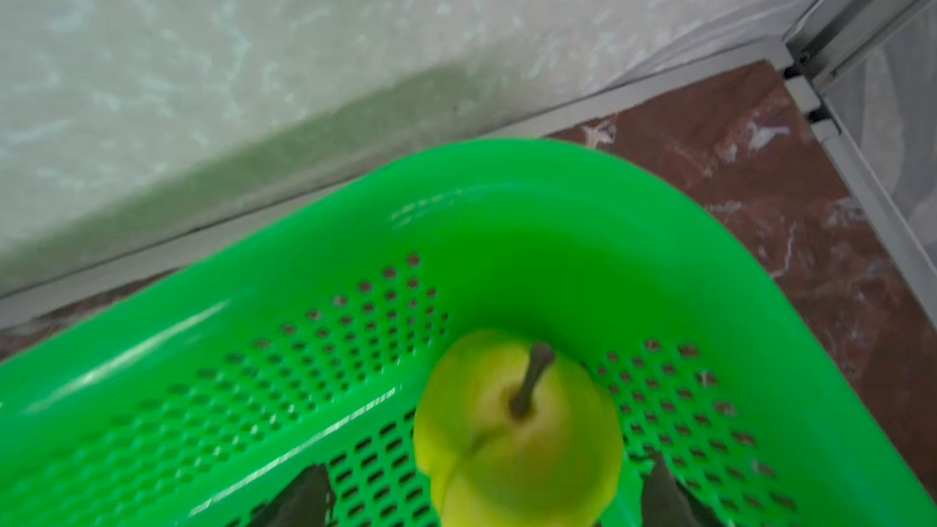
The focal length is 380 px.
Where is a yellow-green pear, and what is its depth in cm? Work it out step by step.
Pixel: (514, 452)
Opposite edges: (423, 393), (600, 517)
Span in pixels = sqrt((600 - 423)**2 + (517 - 393)**2) = 216 px
Actual span ~ 6.5 cm
Depth = focal length * actual span / span in pixels = 380 * 6.5 / 216 = 11.4 cm
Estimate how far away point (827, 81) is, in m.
0.238
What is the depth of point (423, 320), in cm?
13.9
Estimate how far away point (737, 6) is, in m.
0.206
